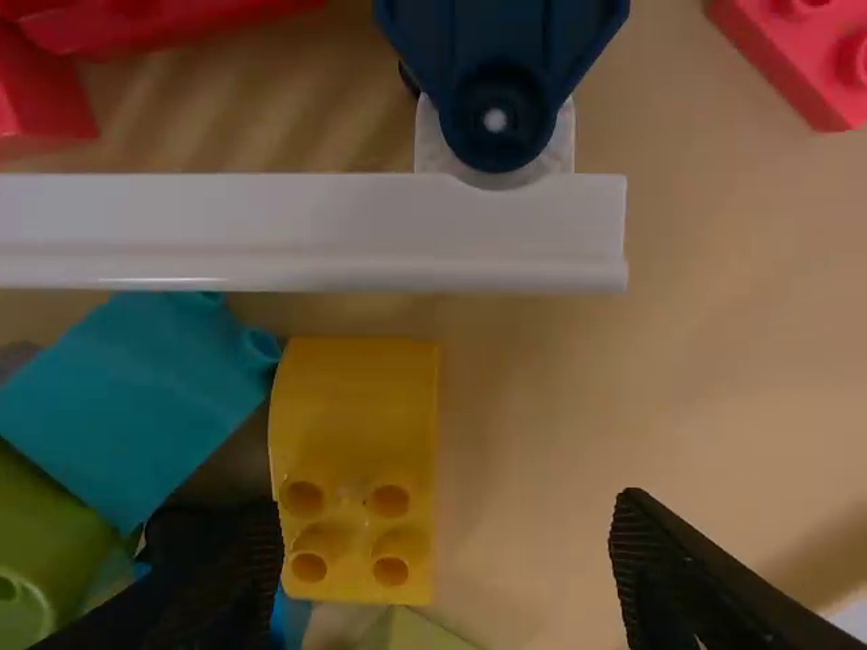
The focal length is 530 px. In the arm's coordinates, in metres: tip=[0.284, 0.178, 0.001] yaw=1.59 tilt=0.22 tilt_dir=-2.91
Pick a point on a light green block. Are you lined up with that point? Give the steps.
Light green block: pixel (401, 629)
Going straight down, the gripper lands at: (453, 450)
Gap right in the image ≈ -0.013 m
Gap up in the image ≈ -0.047 m
Image right, in the arm's axes = (cos(yaw), sin(yaw)) = (cos(1.59), sin(1.59)) = (-0.019, 1.000)
Image up, in the arm's axes = (-sin(yaw), cos(yaw)) = (-1.000, -0.019)
Move = gap right × image right + gap up × image up = -0.013 × (-0.019, 1.000) + (-0.047) × (-1.000, -0.019) = (0.047, -0.012) m
Target = tip + move = (0.284, 0.178) + (0.047, -0.012) = (0.331, 0.166) m
Length of the move = √(0.047² + (-0.012)²) = 0.049 m
Lined up (within 0.02 m)? 0.049 ≥ 0.02, so no
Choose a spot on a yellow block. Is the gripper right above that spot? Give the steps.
Yellow block: pixel (354, 400)
Going straight down, the gripper lands at: (453, 450)
Gap right in the image ≈ -0.019 m
Gap up in the image ≈ 0.020 m
Image right, in the arm's axes = (cos(yaw), sin(yaw)) = (cos(1.59), sin(1.59)) = (-0.019, 1.000)
Image up, in the arm's axes = (-sin(yaw), cos(yaw)) = (-1.000, -0.019)
Move = gap right × image right + gap up × image up = -0.019 × (-0.019, 1.000) + 0.020 × (-1.000, -0.019) = (-0.020, -0.019) m
Target = tip + move = (0.284, 0.178) + (-0.020, -0.019) = (0.264, 0.159) m
Length of the move = √((-0.020)² + (-0.019)²) = 0.028 m
Lined up (within 0.02 m)? 0.028 ≥ 0.02, so no
